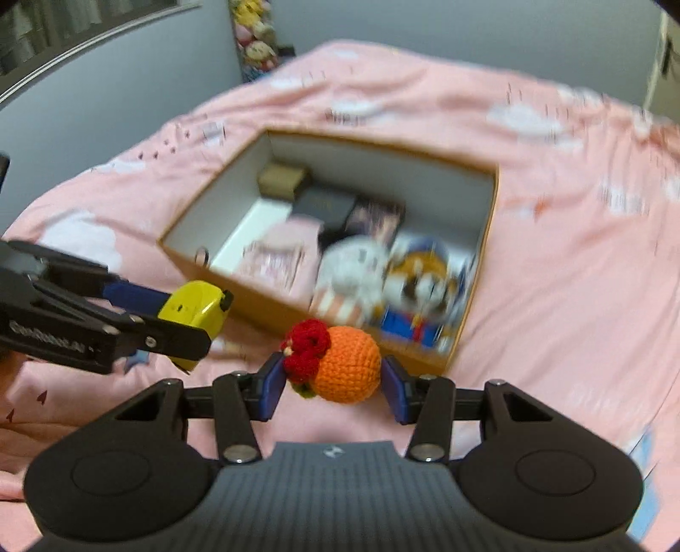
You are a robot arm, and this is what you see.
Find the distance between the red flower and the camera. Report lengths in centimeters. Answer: 13.5 centimeters
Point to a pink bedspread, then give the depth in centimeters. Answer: column 573, row 255, 30.2 centimeters
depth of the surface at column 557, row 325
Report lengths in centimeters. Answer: 24.6 centimeters
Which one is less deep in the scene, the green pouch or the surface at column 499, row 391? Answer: This image doesn't seem to have a green pouch in it.
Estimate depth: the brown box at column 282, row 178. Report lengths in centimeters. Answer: 40.7 centimeters
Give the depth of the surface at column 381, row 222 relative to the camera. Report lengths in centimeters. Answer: 38.5 centimeters
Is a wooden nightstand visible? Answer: no
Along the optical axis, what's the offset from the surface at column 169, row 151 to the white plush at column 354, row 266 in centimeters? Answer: -24.8 centimeters
